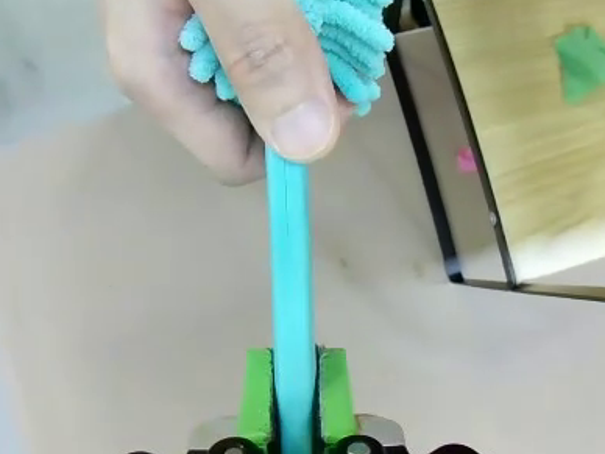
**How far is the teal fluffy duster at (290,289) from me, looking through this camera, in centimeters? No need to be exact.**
around 13 centimeters

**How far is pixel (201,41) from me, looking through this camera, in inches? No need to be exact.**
around 5 inches

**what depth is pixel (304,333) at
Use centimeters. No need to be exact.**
around 13 centimeters

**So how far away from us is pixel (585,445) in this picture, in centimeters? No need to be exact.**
around 42 centimeters

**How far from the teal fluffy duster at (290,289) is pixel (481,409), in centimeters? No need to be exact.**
around 35 centimeters

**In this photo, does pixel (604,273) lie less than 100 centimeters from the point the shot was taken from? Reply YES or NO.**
YES

